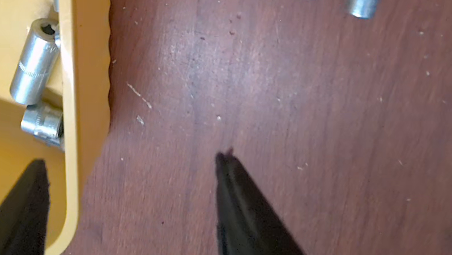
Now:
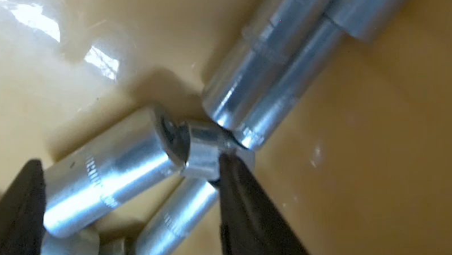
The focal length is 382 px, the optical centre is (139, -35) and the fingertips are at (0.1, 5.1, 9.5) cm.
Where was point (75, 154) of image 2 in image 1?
[21, 60]
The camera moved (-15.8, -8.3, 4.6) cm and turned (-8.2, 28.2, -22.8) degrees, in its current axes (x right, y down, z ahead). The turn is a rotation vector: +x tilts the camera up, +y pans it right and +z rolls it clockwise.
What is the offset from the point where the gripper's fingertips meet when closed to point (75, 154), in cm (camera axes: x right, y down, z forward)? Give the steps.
In image 1: (21, 60)
Lens distortion: small
With the camera's turn undone = (21, 60) rotated by (8.2, -28.2, 22.8) degrees = (-268, -90)
Parallax in x = -268 − 75 = -343 px
Pixels from centre = -268 − 139 = -407 px
Depth = (focal length × move right − pixels from centre × move ahead) ÷ parallax = (382 × (-15.8) − (-407) × 4.6) ÷ (-343) = (-6035.6 − (-1872.2)) ÷ (-343) = -4163.4 ÷ (-343) = 12.1 cm
Right of the camera ≈ -2.1 cm
Down from the camera ≈ 5.6 cm
From the fingertips = (right, down, depth) − fingertips = (-2.1, 5.6, 12.1) − (0.1, 5.1, 9.5) = (-2.2, 0.5, 2.6) cm
Would closing now pinch that exact spot? no
